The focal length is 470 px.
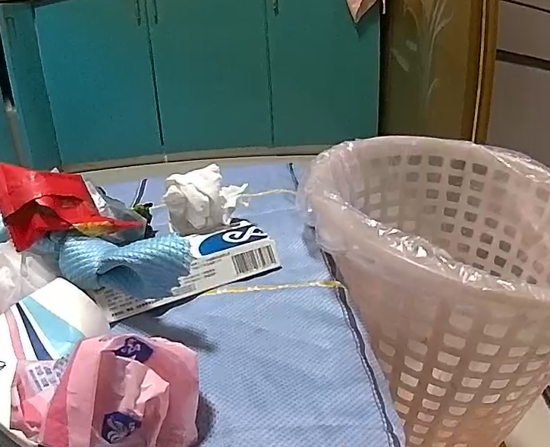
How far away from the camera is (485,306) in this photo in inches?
9.76

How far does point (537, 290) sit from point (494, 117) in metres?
1.666

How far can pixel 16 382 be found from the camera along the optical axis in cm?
18.4

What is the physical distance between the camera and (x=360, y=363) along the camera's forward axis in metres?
0.252

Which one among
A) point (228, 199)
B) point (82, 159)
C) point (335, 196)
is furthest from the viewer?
point (82, 159)

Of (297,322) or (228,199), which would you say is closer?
(297,322)

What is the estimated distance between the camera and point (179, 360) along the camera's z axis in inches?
7.49

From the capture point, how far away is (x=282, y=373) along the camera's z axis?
0.797 ft

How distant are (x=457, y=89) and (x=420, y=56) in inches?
11.56

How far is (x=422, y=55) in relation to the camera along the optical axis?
1355mm

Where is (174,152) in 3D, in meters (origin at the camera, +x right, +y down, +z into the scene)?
(-0.386, -0.287, 1.811)

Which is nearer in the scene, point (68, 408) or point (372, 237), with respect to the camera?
point (68, 408)

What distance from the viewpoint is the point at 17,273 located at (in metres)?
0.260

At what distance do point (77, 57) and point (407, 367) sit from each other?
5.504ft

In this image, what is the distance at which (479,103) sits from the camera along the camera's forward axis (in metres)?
1.075

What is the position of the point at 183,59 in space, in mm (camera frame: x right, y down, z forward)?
(-318, -620, 1645)

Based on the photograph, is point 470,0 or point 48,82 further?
point 48,82

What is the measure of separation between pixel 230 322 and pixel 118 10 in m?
1.598

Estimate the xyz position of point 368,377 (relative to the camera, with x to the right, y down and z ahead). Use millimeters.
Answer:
(52, 82, 243)

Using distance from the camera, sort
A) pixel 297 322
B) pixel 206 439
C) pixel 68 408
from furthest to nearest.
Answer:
pixel 297 322 → pixel 206 439 → pixel 68 408

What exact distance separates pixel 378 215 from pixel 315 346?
0.242 metres

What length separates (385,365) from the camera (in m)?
0.332

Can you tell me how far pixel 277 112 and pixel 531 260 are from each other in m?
1.435
